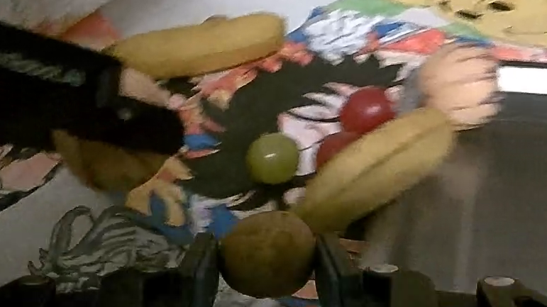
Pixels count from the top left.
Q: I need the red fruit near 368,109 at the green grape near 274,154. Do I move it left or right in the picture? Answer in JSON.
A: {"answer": "left"}
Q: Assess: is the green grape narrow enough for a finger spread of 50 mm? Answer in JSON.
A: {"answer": true}
